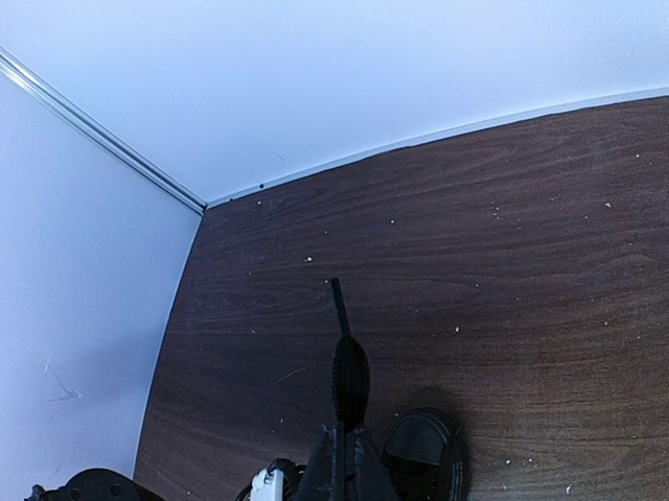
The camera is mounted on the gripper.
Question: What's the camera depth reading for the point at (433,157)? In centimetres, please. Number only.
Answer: 49.3

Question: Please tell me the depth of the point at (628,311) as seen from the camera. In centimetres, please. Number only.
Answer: 26.2

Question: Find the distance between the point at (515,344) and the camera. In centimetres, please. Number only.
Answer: 31.8

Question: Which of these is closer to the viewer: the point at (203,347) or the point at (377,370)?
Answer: point at (377,370)

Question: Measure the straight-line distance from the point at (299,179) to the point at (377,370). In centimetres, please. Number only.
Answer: 38.9

